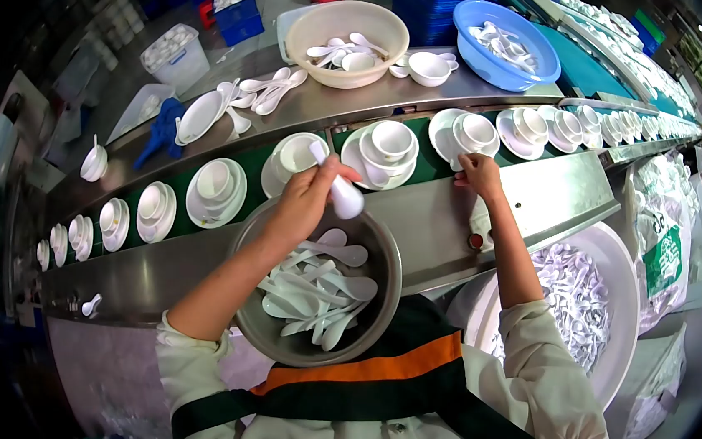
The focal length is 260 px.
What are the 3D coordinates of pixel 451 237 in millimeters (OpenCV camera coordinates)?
(186, 35, 451)

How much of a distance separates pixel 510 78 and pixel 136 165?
105.5 cm

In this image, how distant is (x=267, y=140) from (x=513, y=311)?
0.599m

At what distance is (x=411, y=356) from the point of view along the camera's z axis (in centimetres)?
26.2

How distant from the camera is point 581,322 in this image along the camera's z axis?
64.7 centimetres

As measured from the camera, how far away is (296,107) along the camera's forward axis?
1.847 ft

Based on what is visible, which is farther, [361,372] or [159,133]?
[159,133]

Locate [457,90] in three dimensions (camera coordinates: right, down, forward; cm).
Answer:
(26.7, -32.5, 55.1)

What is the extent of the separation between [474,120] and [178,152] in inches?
27.54

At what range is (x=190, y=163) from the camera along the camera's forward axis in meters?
0.522

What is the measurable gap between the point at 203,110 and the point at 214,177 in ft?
0.615

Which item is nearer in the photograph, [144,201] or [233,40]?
[144,201]

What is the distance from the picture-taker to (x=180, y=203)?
51.0cm

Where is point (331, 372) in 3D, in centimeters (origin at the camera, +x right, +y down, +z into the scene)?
(-2.3, 17.1, 25.1)

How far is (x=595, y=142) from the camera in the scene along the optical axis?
1.684 ft

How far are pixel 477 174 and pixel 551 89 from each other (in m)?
0.532

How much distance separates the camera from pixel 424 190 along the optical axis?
483 mm

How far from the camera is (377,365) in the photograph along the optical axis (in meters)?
0.256

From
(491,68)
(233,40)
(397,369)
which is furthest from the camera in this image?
(233,40)

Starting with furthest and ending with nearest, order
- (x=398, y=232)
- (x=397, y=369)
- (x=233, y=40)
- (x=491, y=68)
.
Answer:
(x=233, y=40) → (x=491, y=68) → (x=398, y=232) → (x=397, y=369)

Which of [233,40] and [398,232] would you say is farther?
[233,40]

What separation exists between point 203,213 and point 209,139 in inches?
7.15

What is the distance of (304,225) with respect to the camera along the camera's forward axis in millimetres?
259
